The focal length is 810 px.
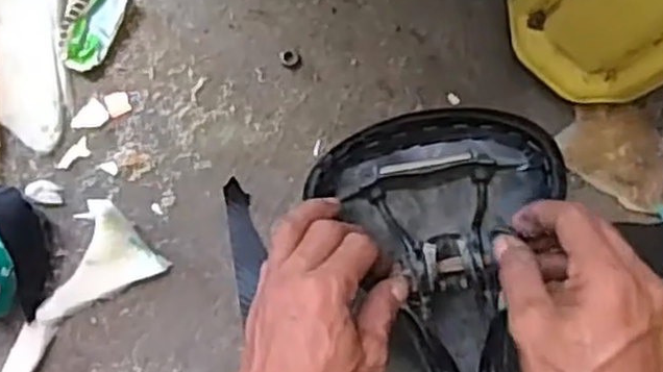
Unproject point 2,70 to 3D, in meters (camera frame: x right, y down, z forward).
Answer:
(-0.237, -0.084, 0.566)

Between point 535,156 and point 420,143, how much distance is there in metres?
0.079

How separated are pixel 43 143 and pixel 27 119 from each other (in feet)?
0.067

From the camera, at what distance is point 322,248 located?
0.486 metres

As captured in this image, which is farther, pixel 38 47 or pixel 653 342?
pixel 38 47

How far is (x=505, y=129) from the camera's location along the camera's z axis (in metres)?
0.557

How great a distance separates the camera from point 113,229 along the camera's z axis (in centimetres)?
56.2

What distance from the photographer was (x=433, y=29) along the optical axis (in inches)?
23.78

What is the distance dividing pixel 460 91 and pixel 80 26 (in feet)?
0.927

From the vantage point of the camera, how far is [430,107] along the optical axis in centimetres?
59.7

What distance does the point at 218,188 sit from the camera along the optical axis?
0.582 metres

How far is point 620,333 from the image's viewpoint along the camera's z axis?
410 mm

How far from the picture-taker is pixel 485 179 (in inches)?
22.06

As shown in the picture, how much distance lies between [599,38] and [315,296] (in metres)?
0.260

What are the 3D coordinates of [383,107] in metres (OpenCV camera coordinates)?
(0.038, -0.058, 0.595)

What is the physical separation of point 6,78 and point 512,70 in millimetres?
368

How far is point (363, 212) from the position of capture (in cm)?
56.9

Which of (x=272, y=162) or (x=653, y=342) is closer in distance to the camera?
(x=653, y=342)

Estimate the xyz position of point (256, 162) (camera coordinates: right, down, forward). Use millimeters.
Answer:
(-55, -18, 587)

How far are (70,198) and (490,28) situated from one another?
0.332m
